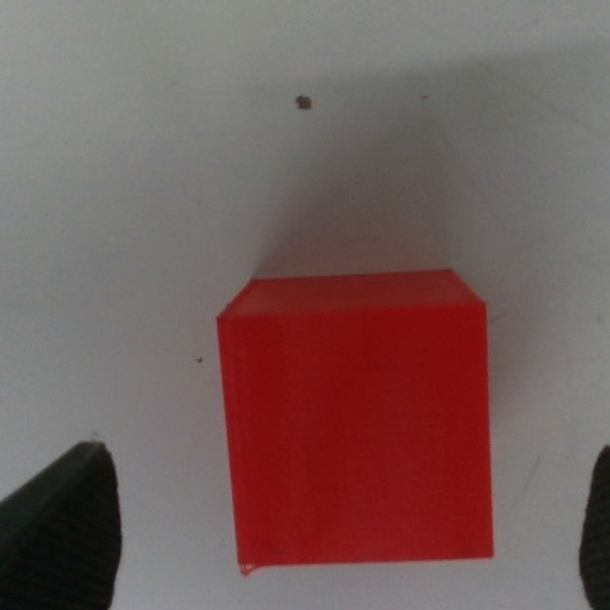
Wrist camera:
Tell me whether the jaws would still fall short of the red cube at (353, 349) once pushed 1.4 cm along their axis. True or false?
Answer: True
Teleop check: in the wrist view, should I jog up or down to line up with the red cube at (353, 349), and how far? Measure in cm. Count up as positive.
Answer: 1.5
